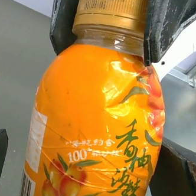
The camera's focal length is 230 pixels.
The lateral move that lines the hand up with the bottle located at (91, 140) is 0.7 centimetres right.
